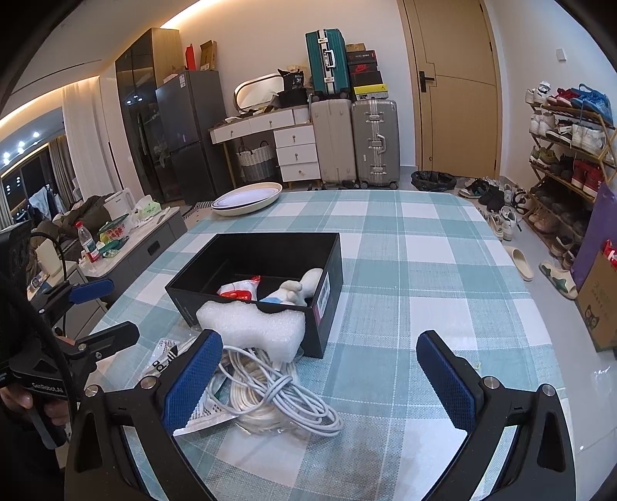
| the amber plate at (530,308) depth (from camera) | Not in view. |
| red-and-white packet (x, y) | (237,291) |
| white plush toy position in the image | (299,287) |
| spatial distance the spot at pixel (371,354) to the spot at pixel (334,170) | 182.3 cm. |
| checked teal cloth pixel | (405,247) |
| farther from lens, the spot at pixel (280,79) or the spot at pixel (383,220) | The spot at pixel (280,79). |
